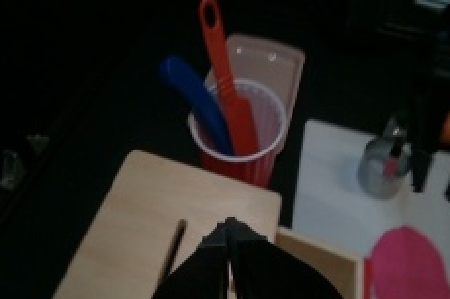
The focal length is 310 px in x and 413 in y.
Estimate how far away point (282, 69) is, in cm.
60.7
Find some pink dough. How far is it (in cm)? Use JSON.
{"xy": [409, 276], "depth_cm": 36.9}
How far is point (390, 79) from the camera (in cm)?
58.2
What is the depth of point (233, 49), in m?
0.648
